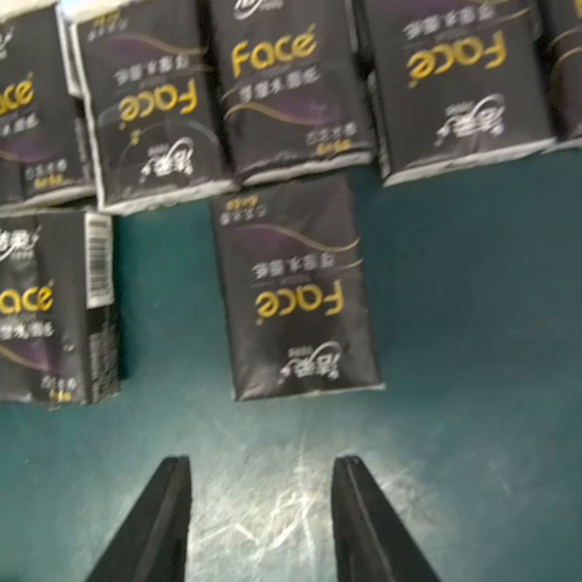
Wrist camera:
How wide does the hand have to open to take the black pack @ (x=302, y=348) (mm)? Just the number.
44
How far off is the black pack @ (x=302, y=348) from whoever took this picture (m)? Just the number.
0.132
